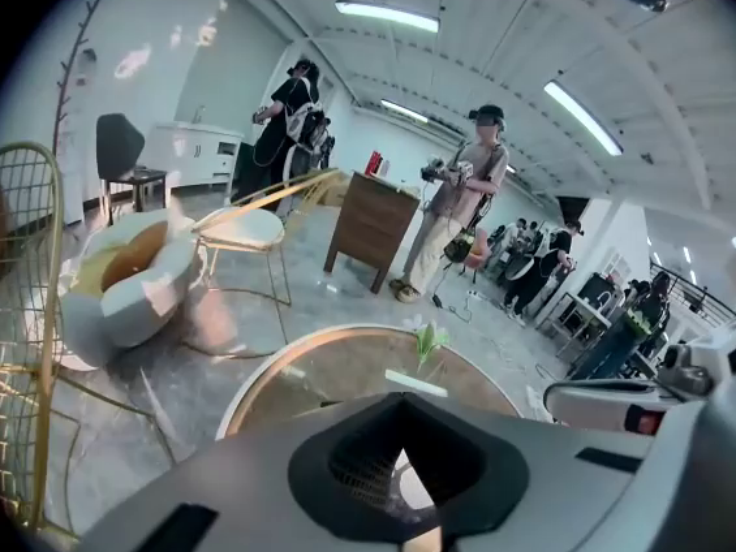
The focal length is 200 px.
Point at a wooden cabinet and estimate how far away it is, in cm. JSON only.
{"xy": [369, 227], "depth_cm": 126.3}
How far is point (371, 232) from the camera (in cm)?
127.8
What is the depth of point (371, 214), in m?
1.22
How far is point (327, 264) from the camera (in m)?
1.42
